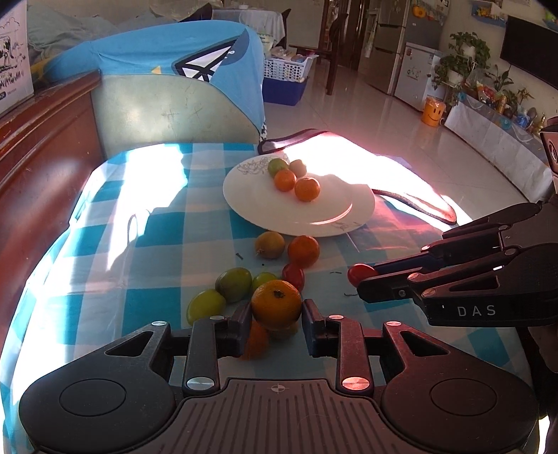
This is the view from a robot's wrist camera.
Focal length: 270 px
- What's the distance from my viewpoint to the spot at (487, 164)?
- about 1.695 metres
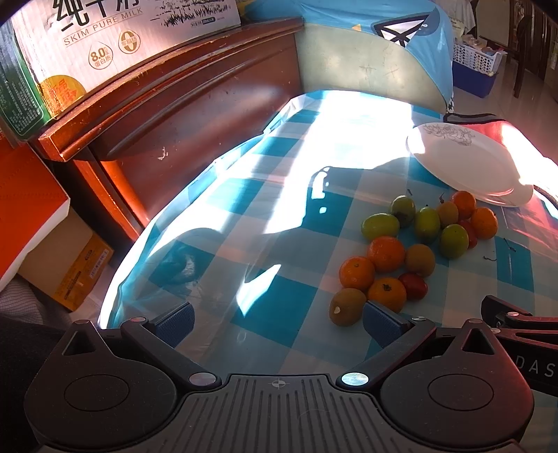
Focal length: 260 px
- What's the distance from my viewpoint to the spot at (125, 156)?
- about 0.212 metres
